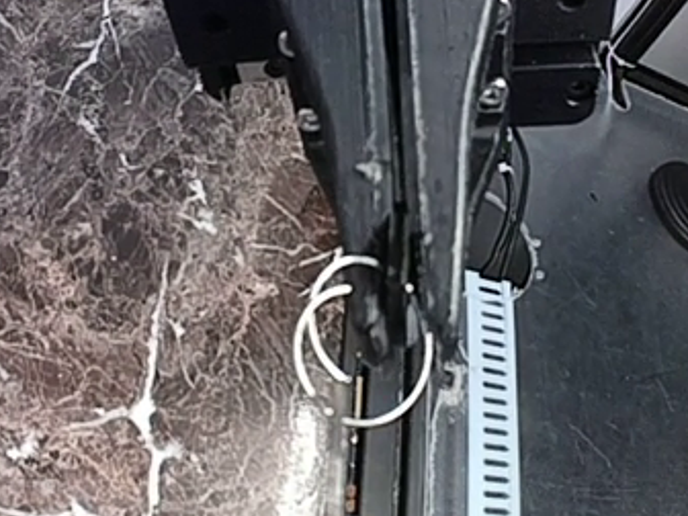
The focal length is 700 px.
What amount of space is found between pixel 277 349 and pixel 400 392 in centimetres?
8.3

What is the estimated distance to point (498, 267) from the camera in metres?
0.522

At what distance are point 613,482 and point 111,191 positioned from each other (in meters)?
0.397

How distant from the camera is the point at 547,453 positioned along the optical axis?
453 millimetres

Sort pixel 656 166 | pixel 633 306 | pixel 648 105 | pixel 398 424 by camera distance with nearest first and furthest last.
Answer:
pixel 398 424 < pixel 633 306 < pixel 656 166 < pixel 648 105

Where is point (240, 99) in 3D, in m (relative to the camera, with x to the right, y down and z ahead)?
(-0.078, -0.120, 0.520)

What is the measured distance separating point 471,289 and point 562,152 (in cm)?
20.3

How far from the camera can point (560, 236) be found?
0.566m

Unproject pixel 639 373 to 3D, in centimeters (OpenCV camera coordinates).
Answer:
(23.3, 9.5, 52.0)

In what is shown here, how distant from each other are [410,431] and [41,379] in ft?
0.726

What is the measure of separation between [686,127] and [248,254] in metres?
0.563

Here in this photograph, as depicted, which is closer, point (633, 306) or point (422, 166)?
point (422, 166)

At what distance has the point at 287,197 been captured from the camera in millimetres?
489

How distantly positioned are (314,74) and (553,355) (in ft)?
1.423

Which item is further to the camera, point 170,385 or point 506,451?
point 506,451

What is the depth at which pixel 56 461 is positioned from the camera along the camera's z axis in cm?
34.3

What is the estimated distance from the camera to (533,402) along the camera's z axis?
1.543 feet

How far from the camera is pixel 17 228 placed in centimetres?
40.1

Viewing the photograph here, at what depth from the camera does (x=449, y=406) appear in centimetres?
44.5

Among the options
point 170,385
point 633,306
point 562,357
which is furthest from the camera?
point 633,306

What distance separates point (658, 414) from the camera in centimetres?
50.5

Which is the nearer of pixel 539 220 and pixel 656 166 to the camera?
pixel 539 220

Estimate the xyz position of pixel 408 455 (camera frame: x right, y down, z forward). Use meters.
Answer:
(0.040, 0.121, 0.420)
